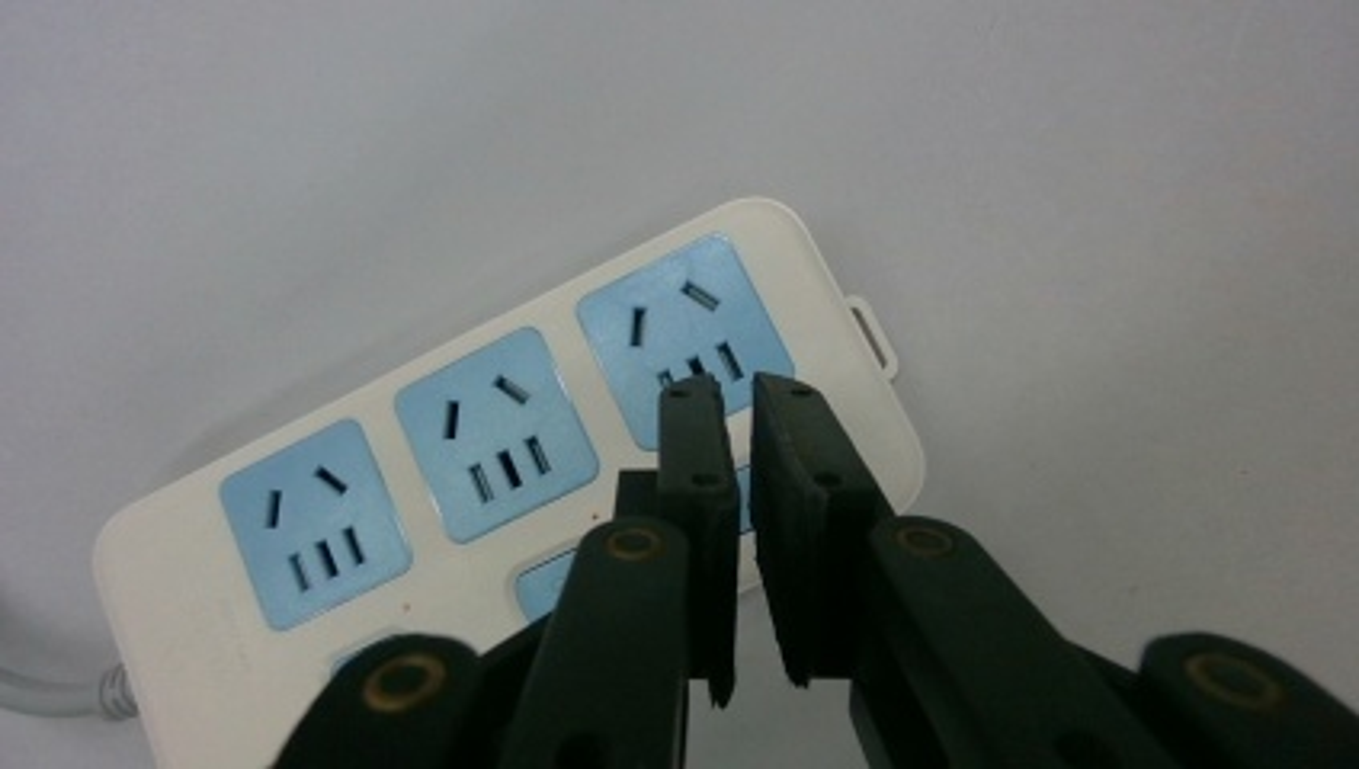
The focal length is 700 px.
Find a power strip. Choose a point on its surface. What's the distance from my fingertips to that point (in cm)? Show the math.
Where the fingertips would meet: at (739, 431), depth ≈ 11.4 cm
Power strip: at (392, 520), depth ≈ 14.0 cm
Ahead = object depth - fingertip depth = 14.0 - 11.4 = 2.6 cm
Right of the fingertips ≈ -6.8 cm
Down from the fingertips ≈ 2.0 cm
Straight-line distance = √(ahead² + right² + down²) = √(2.6² + (-6.8)² + 2.0²) = 7.5 cm
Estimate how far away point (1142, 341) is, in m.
0.158
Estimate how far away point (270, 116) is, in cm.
18.9
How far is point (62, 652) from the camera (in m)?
0.176
